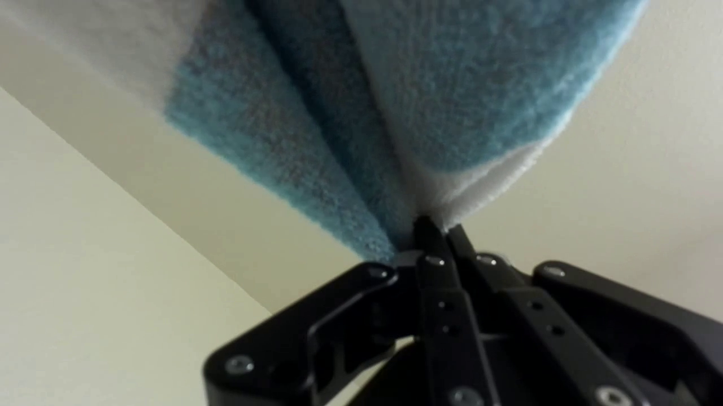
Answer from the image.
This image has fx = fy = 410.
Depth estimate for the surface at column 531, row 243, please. 855 mm.
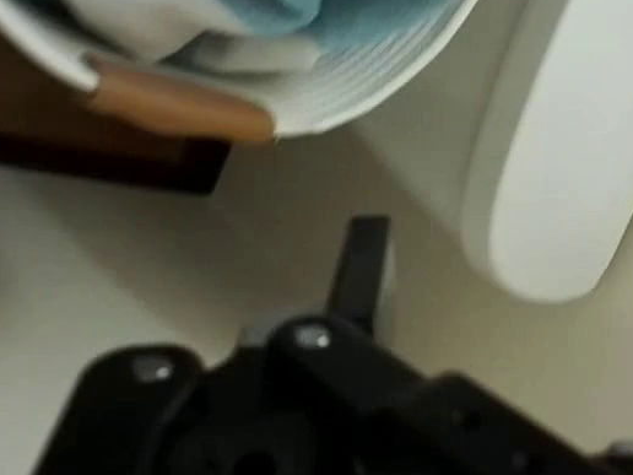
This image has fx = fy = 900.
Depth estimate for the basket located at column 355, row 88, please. 626 mm.
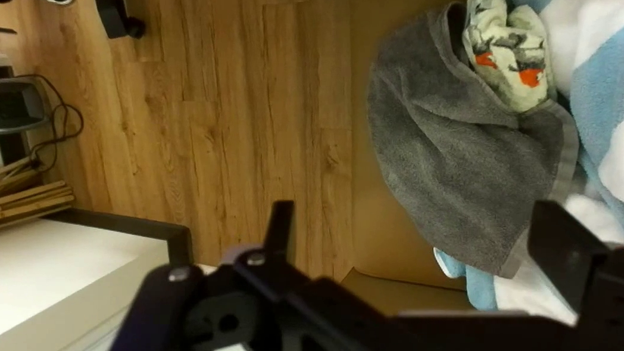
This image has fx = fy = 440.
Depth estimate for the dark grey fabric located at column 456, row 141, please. 539 mm.
